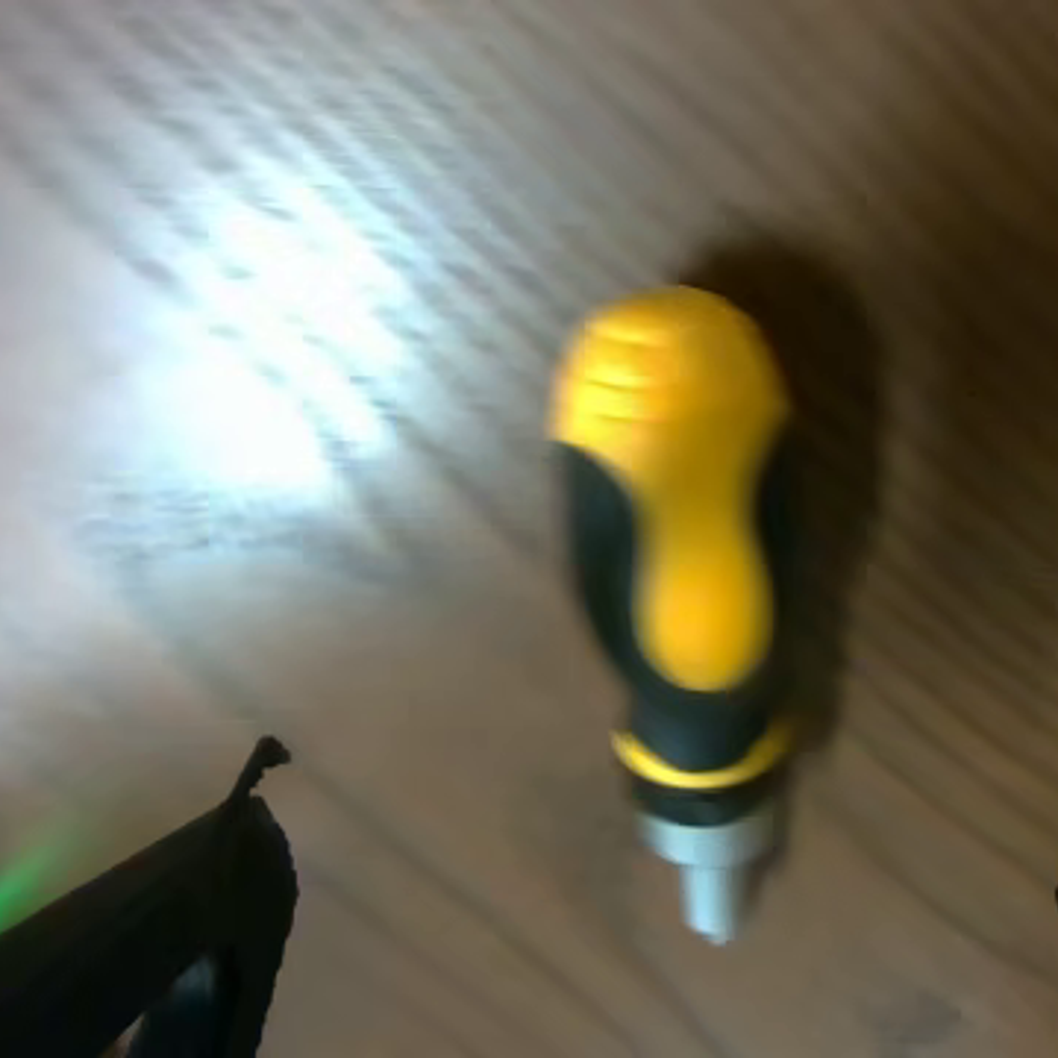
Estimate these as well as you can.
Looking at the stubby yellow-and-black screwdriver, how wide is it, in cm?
2.4cm
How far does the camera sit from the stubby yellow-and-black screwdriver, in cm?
10.7cm
